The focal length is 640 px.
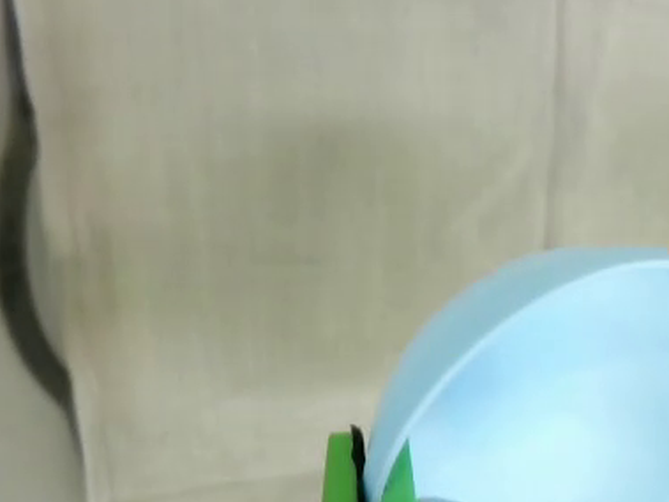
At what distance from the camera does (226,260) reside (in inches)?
9.49

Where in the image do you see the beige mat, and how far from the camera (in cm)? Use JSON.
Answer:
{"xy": [346, 121], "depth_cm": 23.5}

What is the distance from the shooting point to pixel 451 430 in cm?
15.6

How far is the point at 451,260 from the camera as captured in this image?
26.9 cm

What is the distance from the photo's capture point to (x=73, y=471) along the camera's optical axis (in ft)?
0.844

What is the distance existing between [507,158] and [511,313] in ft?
0.502

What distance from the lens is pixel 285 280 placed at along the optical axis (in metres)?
0.250

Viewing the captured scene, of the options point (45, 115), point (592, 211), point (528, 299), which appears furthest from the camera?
point (592, 211)

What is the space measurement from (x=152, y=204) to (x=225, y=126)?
3.9 cm

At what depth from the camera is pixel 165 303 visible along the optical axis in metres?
0.241

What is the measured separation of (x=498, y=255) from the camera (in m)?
0.276

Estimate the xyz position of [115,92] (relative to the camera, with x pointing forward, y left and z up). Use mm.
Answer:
(209, 76, 55)

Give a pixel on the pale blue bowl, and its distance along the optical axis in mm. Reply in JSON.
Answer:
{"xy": [583, 403], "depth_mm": 160}

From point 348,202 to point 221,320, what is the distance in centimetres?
6.8

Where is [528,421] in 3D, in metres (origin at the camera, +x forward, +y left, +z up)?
(0.161, -0.052, -0.045)

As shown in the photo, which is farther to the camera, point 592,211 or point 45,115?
point 592,211

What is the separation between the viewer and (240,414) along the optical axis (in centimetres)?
26.3

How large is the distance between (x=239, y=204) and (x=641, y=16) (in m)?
0.193

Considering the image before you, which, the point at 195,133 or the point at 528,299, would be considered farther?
the point at 195,133
